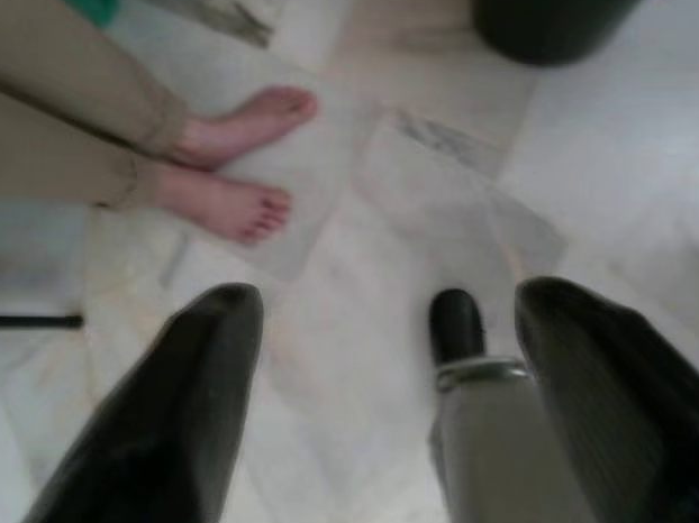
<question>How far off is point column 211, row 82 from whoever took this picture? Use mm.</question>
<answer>796</answer>
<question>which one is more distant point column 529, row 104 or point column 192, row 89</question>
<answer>point column 192, row 89</answer>
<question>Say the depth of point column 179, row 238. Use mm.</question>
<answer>732</answer>
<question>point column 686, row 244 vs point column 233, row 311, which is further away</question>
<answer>point column 686, row 244</answer>
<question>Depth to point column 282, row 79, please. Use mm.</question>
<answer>751</answer>
